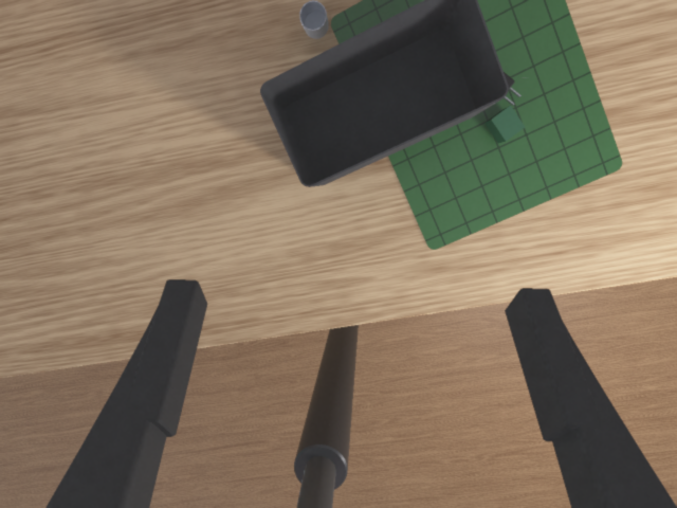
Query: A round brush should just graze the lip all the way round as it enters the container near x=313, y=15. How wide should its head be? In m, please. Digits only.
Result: 0.03
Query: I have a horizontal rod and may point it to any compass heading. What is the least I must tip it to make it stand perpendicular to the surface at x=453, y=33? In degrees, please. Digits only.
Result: 1
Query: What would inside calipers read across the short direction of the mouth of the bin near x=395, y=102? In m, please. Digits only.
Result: 0.12
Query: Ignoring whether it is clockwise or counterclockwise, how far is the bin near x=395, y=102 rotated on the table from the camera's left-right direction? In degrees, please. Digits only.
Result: 24
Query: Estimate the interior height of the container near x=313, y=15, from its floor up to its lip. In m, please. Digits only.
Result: 0.03
